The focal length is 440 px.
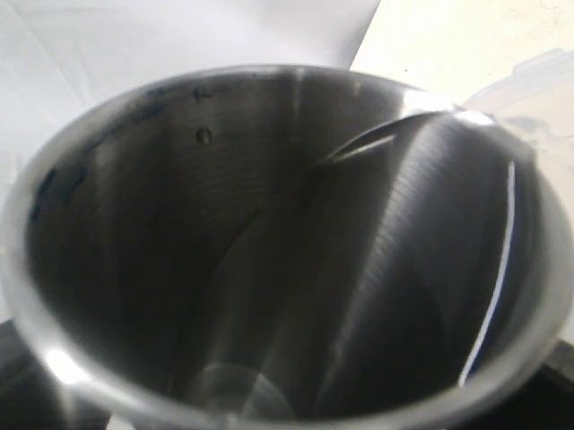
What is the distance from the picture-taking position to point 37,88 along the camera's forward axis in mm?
375

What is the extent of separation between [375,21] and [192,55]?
0.221m

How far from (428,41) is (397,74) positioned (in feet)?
0.134

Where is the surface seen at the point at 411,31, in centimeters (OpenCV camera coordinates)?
(13.0, -16.8, 45.8)

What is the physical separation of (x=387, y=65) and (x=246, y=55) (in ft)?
0.492

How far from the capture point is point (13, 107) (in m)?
0.369

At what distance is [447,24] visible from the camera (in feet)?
1.377

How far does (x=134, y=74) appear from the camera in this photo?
41.2 centimetres

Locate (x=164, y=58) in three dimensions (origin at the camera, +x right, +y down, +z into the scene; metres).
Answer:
(-0.115, -0.130, 0.422)

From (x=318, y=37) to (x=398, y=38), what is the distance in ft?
0.296

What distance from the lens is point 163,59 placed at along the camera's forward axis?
1.384 feet

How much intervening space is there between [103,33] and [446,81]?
0.305m

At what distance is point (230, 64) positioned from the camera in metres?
0.458

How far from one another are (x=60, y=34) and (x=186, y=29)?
0.110 m

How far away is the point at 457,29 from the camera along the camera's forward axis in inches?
16.01

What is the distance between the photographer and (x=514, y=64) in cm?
34.7

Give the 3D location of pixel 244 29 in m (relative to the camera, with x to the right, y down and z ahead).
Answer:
(-0.042, -0.171, 0.458)

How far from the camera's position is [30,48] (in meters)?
0.366
